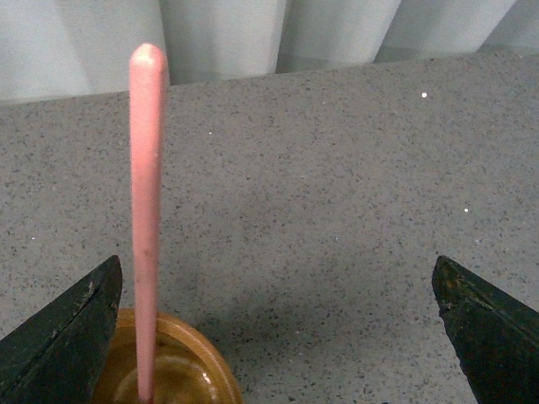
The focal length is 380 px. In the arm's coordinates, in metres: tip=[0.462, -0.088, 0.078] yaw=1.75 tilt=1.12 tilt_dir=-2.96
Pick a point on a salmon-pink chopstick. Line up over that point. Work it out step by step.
Salmon-pink chopstick: at (147, 63)
Going straight down, the gripper lands at: (246, 366)
Gap right in the picture: about -0.029 m
Gap up in the picture: about 0.028 m
Picture right, in the arm's axes = (cos(yaw), sin(yaw)) = (cos(1.75), sin(1.75)) = (-0.178, 0.984)
Picture up, in the arm's axes = (-sin(yaw), cos(yaw)) = (-0.984, -0.178)
Move = gap right * picture right + gap up * picture up = -0.029 * (-0.178, 0.984) + 0.028 * (-0.984, -0.178) = (-0.022, -0.034) m
New position = tip + move = (0.462, -0.088) + (-0.022, -0.034) = (0.440, -0.122) m
Distance to move = sqrt((-0.022)^2 + (-0.034)^2) = 0.040 m
Lined up before the move (within 0.02 m)? 0.040 >= 0.02, so no
